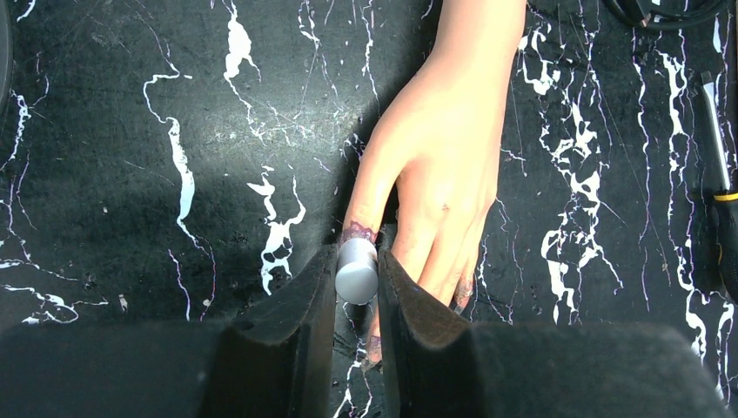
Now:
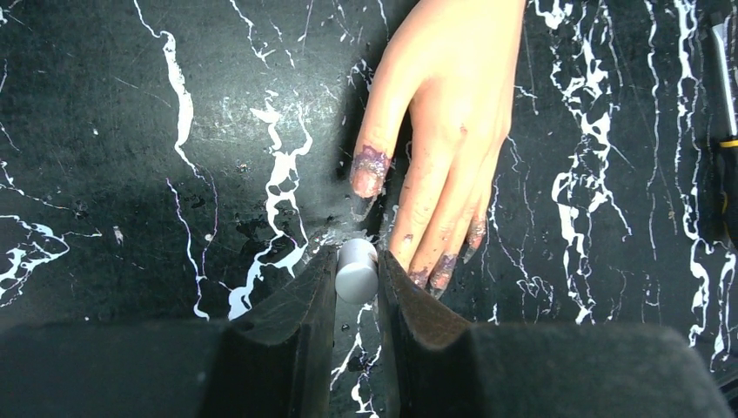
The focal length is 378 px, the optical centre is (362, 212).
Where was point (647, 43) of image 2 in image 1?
[636, 103]
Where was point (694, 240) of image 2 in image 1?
[690, 291]
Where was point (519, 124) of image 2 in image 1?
[508, 187]
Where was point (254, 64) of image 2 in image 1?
[252, 142]
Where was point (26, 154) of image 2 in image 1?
[43, 232]
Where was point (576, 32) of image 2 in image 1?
[565, 96]
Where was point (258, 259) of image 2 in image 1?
hidden
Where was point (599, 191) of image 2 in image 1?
[589, 246]
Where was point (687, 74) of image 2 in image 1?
[679, 130]
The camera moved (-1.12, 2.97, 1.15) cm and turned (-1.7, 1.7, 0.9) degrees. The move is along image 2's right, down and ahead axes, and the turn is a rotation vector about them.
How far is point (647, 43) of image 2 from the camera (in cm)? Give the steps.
Same point in image 1: (636, 103)
Lens distortion: small
Corrected for the turn = (636, 103) rotated by (1.7, -1.7, -0.9) degrees = (620, 89)
Disparity in y = 89 - 43 = 46 px
Pixels from centre = 89 - 212 = -123 px
Depth = (focal length * move down - pixels from centre * move ahead) / disparity = (378 * 2.97 - (-123) * 1.15) / 46 = (1122.66 - (-141.45)) / 46 = 1264.11 / 46 = 27.5 cm
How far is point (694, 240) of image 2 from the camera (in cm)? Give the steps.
Same point in image 1: (690, 291)
Lens distortion: small
Corrected for the turn = (690, 291) rotated by (1.7, -1.7, -0.9) degrees = (670, 273)
Disparity in y = 273 - 240 = 33 px
Pixels from centre = 273 - 212 = 61 px
Depth = (focal length * move down - pixels from centre * move ahead) / disparity = (378 * 2.97 - 61 * 1.15) / 33 = (1122.66 - 70.15) / 33 = 1052.51 / 33 = 31.9 cm
